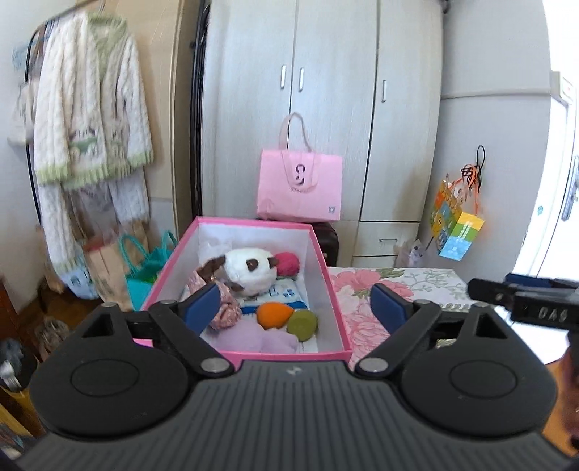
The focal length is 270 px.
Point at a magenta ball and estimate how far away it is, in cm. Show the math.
Pixel: (288, 263)
Edge pixels: (286, 251), (289, 277)
Span in the image = sqrt((289 - 286)^2 + (277 - 251)^2) = 26 px
Real span ≈ 4.4 cm
Distance from the camera = focal length * real span / span in the image = 270 * 4.4 / 26 = 45.7 cm
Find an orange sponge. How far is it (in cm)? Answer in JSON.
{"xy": [275, 315], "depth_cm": 36.2}
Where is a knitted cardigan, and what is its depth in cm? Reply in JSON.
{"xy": [91, 109], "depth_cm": 66.5}
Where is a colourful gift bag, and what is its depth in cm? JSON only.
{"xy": [456, 225], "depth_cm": 80.8}
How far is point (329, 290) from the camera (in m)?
0.315
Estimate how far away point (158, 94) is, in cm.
100.1
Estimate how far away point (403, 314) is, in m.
0.099
